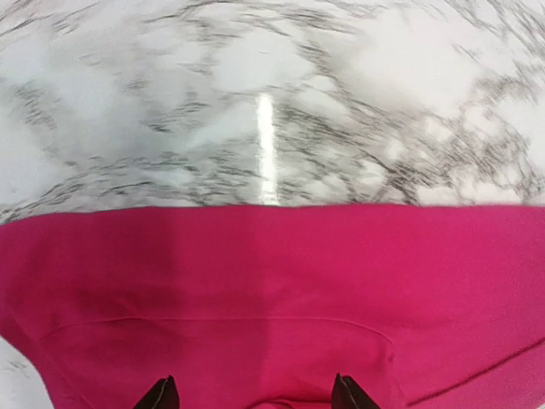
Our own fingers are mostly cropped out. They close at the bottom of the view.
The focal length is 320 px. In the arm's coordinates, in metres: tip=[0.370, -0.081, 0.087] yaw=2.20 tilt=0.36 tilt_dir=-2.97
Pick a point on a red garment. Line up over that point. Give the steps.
Red garment: at (247, 303)
Where the gripper would land: (232, 313)
Offset right in the picture ≈ 0.008 m
Offset up in the picture ≈ 0.006 m
Picture right, in the arm's axes = (cos(yaw), sin(yaw)) = (cos(2.20), sin(2.20)) = (-0.589, 0.808)
Picture up, in the arm's axes = (-sin(yaw), cos(yaw)) = (-0.808, -0.589)
Move = offset right × picture right + offset up × picture up = 0.008 × (-0.589, 0.808) + 0.006 × (-0.808, -0.589) = (-0.010, 0.003) m
Target = tip + move = (0.370, -0.081) + (-0.010, 0.003) = (0.360, -0.078) m
Length of the move = √((-0.010)² + 0.003²) = 0.010 m
Already lined up (within 0.02 m)? 0.010 < 0.02, so yes
